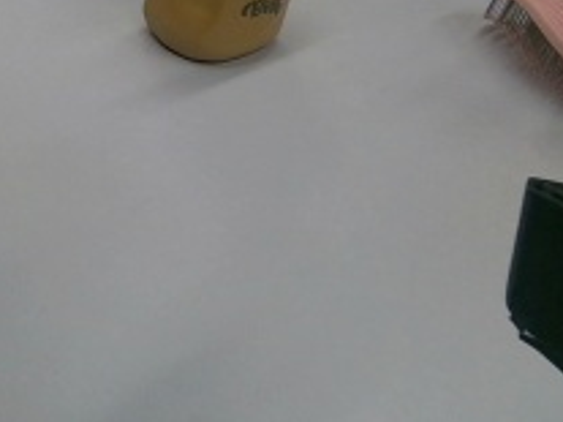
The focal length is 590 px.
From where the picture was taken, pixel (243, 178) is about 26 cm away.
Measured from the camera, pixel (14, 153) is 24 cm away.
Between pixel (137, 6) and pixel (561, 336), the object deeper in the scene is pixel (137, 6).
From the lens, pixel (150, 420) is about 17 cm away.
